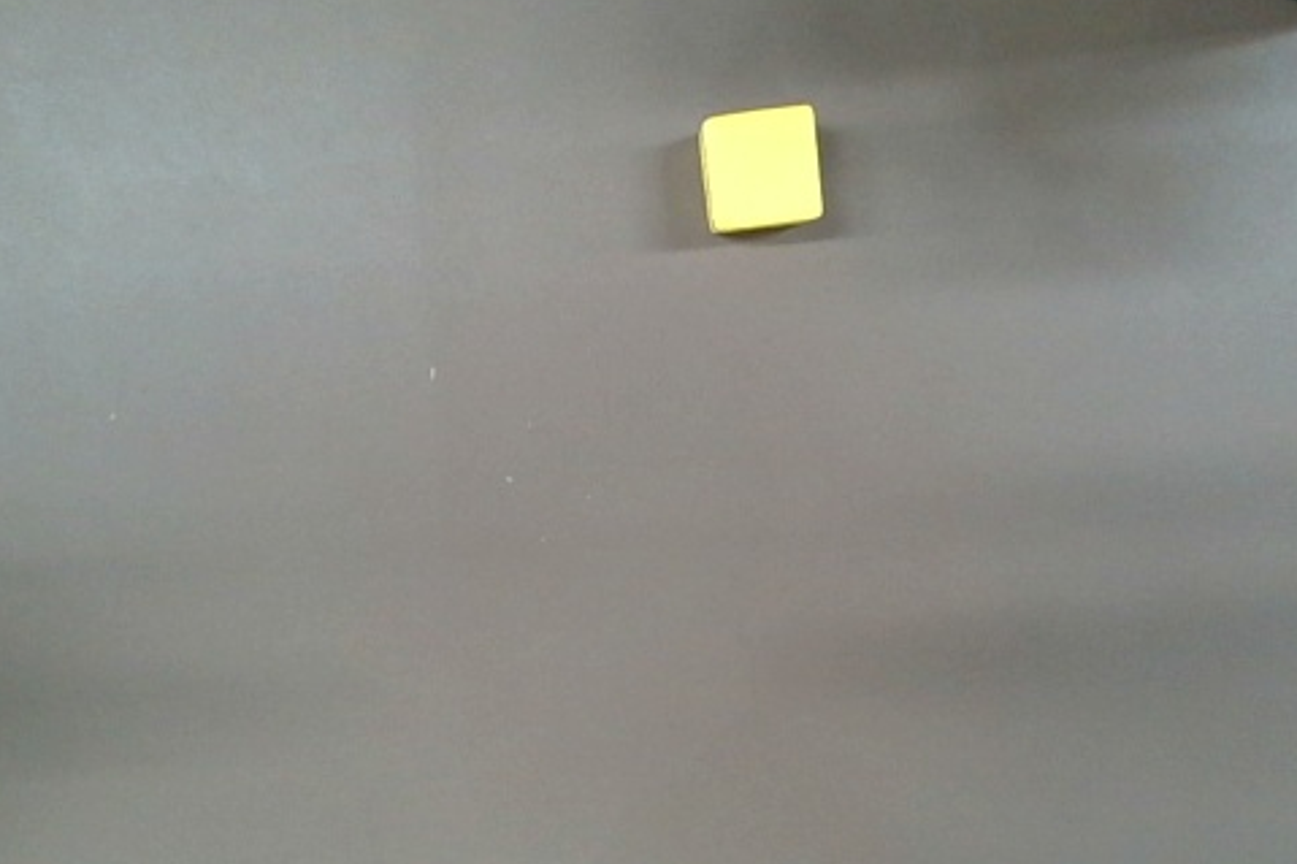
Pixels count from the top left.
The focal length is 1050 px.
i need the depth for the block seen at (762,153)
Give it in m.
0.46 m
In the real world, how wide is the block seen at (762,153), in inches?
2 in
